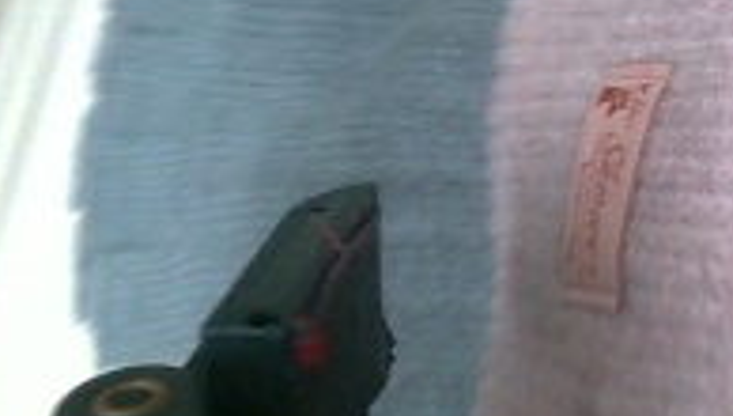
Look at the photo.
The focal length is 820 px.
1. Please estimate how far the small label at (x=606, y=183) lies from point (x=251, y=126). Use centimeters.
I'd say 8.3 centimeters.
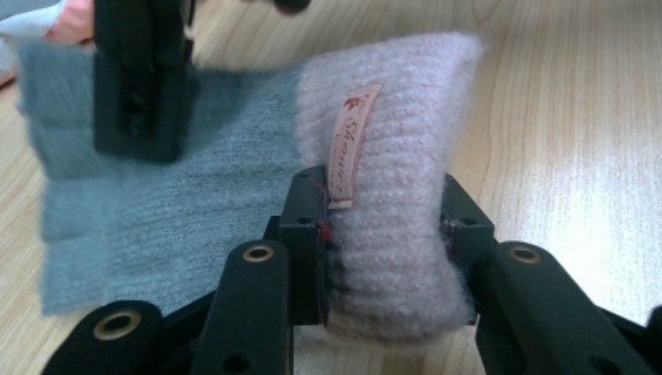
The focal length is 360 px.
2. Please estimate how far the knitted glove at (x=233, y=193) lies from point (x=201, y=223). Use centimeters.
I'd say 1.4 centimeters.
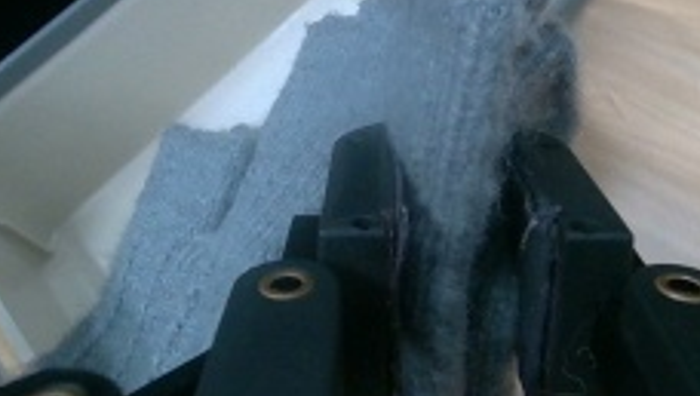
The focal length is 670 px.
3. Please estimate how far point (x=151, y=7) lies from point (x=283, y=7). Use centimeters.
I'd say 8.1 centimeters.
